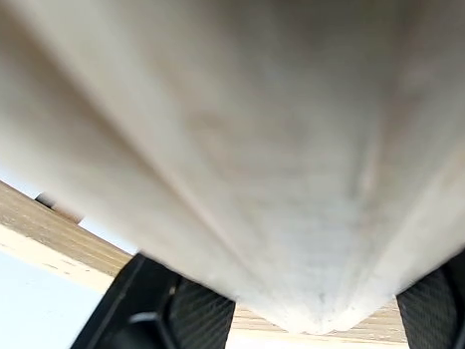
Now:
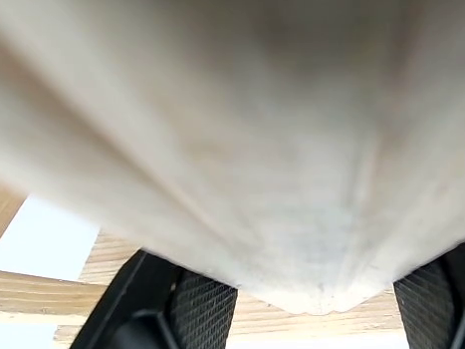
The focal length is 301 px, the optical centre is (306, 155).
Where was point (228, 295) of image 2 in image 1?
on the gripper
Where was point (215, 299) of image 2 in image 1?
on the gripper
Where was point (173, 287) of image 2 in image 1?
on the gripper
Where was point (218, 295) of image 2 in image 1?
on the gripper
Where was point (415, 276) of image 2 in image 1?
on the gripper
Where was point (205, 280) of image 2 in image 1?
on the gripper
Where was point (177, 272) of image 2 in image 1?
on the gripper
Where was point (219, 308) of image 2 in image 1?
on the gripper
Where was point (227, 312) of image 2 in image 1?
on the gripper
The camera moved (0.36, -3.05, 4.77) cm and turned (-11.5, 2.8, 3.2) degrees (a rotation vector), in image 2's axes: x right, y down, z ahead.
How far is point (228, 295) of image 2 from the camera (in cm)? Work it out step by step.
Match in image 1: it moves with the camera, so can't triangulate
Depth by eye ≈ 7.7 cm
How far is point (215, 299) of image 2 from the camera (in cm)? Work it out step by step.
Match in image 1: it moves with the camera, so can't triangulate
Depth by eye ≈ 7.1 cm
